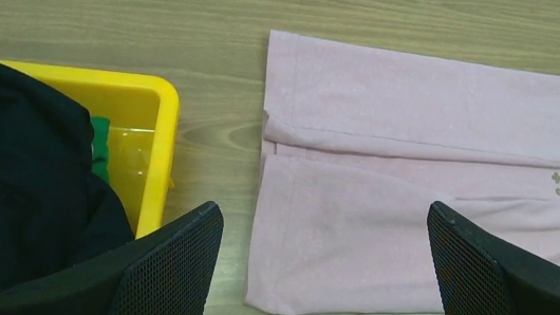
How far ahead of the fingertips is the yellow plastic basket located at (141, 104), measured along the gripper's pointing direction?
about 0.134 m
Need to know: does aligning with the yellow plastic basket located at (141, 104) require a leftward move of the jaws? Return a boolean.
true
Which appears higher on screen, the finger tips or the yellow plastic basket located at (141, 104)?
the yellow plastic basket located at (141, 104)
